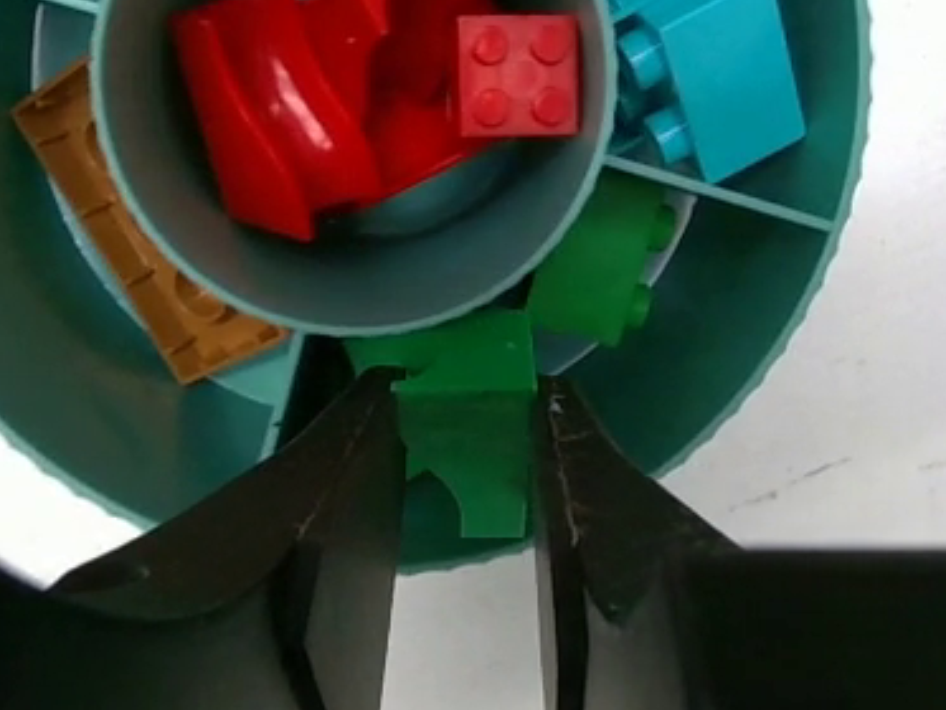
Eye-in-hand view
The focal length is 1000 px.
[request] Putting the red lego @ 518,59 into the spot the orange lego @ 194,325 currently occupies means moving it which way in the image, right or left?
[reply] Left
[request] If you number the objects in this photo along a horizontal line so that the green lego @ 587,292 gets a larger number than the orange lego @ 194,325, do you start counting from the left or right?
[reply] Left
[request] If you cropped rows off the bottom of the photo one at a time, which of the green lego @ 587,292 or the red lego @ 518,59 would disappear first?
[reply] The green lego
